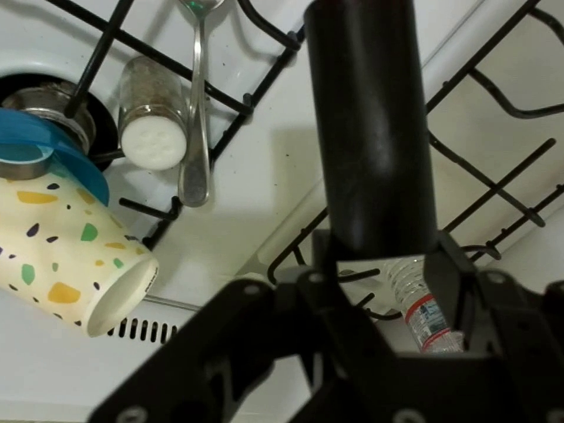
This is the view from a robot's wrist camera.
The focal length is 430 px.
[INFO] the cylinder at 372,128 vs pixel 275,171 closest: The cylinder at 372,128.
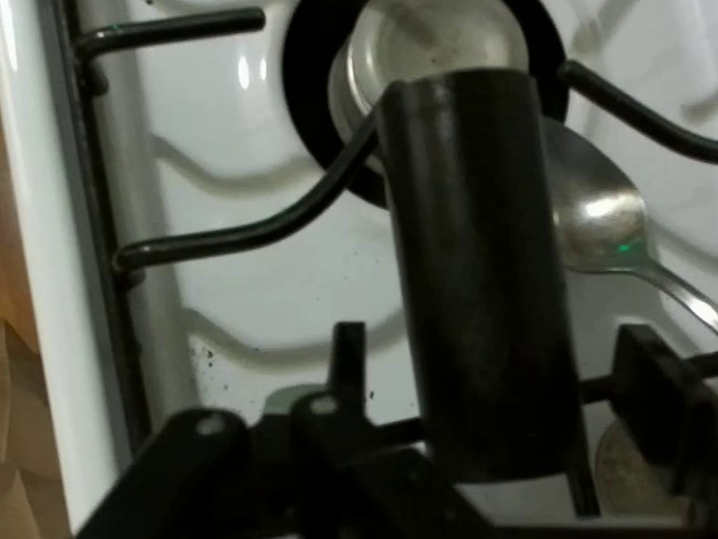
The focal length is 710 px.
[INFO] the metal spoon at 596,202 vs pixel 193,429 closest: Pixel 193,429.
